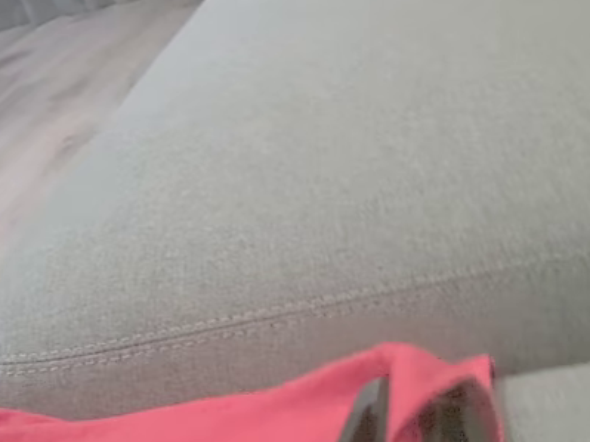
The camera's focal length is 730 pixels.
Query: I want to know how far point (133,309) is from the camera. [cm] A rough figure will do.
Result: 38 cm.
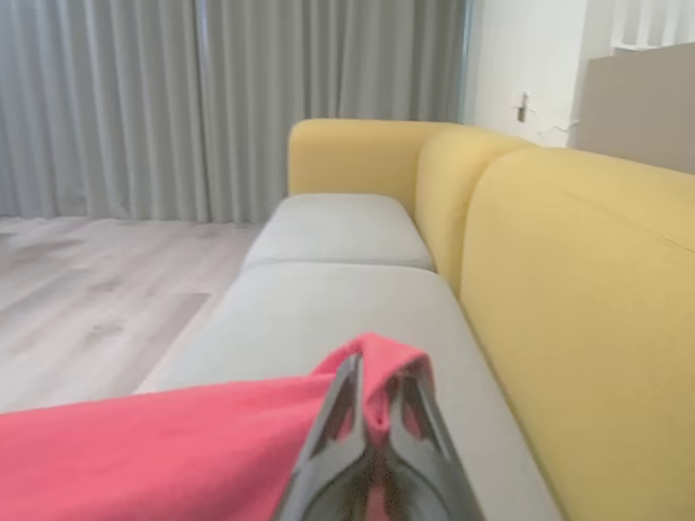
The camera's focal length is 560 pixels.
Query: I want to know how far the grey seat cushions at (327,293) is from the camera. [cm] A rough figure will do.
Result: 121 cm.
